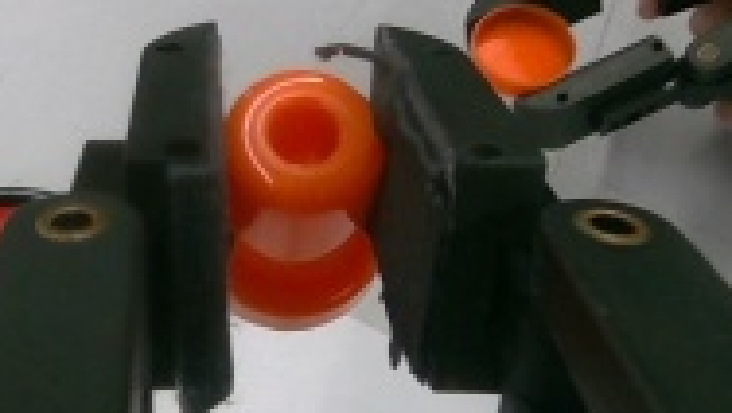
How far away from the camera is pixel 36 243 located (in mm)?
69

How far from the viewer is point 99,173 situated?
0.284 ft

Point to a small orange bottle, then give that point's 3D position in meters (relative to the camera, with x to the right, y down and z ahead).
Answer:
(301,196), at (-0.008, -0.001, 0.100)

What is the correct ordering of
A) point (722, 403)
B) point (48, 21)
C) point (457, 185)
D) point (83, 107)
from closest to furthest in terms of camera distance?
point (722, 403) < point (457, 185) < point (83, 107) < point (48, 21)

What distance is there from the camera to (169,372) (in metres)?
0.083

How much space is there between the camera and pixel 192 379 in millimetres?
84

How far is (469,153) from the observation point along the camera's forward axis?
3.24 inches

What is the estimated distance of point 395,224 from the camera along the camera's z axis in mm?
98

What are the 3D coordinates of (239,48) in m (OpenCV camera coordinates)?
(-0.047, -0.057, 0.303)

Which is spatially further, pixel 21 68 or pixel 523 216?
pixel 21 68

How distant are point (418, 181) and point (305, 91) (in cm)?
2.2

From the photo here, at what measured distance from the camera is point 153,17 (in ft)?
0.987

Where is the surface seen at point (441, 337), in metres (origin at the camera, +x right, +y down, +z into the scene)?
(0.007, 0.013, 0.088)

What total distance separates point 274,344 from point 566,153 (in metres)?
0.139

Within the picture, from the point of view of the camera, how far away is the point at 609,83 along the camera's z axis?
0.719 ft

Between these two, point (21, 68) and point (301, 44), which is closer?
point (21, 68)

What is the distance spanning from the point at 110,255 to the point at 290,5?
0.270 meters

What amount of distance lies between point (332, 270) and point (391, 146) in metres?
0.018
